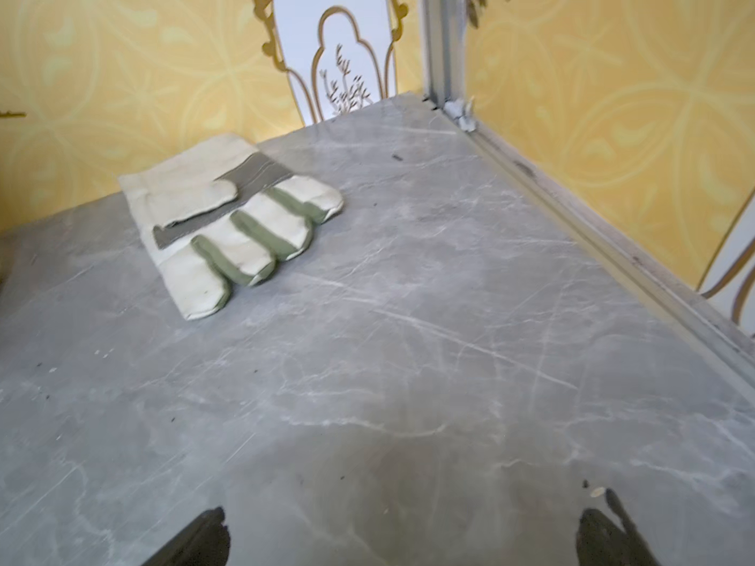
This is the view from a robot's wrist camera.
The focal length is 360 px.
- Needed: the hand-frame displacement taking the fingertips to the work glove located at x=229, y=222. Round it.
- 13 centimeters to the left; 2 centimeters up; 24 centimeters forward
